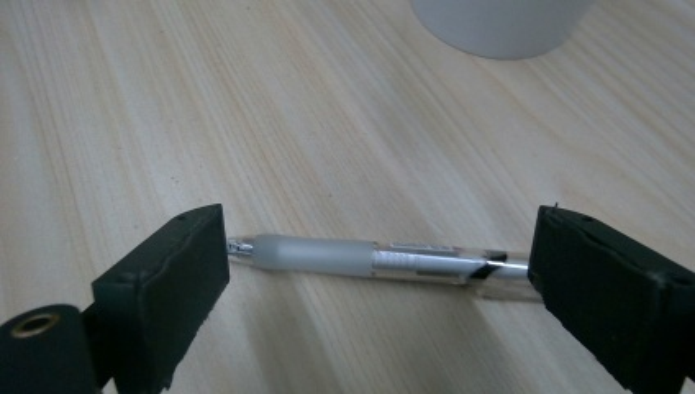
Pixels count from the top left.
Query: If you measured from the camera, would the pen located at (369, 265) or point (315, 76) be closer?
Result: the pen located at (369, 265)
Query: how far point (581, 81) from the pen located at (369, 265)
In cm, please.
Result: ~13 cm
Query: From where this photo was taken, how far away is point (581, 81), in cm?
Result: ~15 cm
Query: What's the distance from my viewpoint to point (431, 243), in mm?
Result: ~127 mm
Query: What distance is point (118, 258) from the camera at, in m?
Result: ~0.12 m
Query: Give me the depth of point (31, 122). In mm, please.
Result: ~145 mm
